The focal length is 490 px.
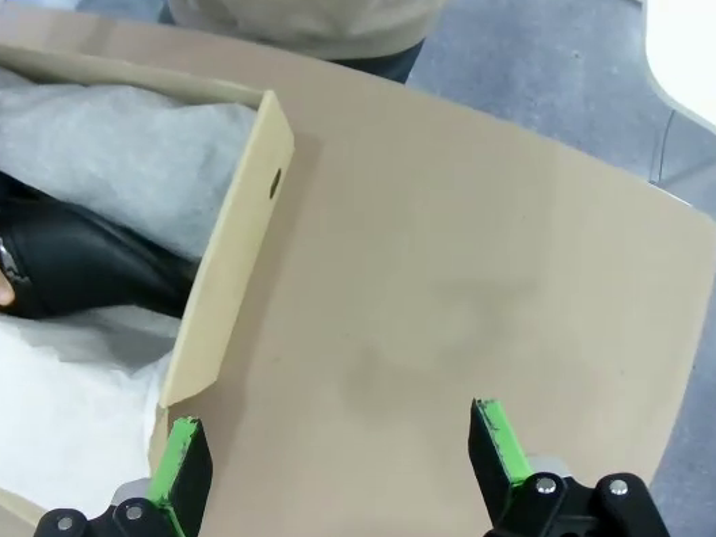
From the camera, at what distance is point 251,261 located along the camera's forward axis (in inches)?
15.44

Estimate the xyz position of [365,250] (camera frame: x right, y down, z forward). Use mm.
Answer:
(6, -15, 403)

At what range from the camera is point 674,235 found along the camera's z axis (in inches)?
15.85

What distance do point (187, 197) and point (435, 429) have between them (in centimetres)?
26.8

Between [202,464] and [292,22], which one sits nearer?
[202,464]

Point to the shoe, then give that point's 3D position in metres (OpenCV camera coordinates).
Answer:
(86, 266), at (-0.201, -0.001, 0.327)

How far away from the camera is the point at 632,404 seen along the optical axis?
1.286 feet

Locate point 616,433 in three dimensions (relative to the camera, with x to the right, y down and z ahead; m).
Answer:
(0.237, 0.150, 0.390)

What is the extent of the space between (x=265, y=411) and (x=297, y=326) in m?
0.078

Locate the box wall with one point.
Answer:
(235, 252)

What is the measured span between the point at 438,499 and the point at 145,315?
28.6 centimetres

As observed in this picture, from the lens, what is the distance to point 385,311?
399 millimetres

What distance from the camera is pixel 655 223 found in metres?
0.403

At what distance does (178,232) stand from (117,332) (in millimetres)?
87

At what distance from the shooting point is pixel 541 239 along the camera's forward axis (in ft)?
1.322

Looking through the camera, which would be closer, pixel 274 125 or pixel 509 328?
pixel 274 125

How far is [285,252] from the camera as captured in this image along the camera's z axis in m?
0.403

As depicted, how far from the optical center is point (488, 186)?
406 mm

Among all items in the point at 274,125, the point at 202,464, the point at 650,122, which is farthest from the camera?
the point at 650,122
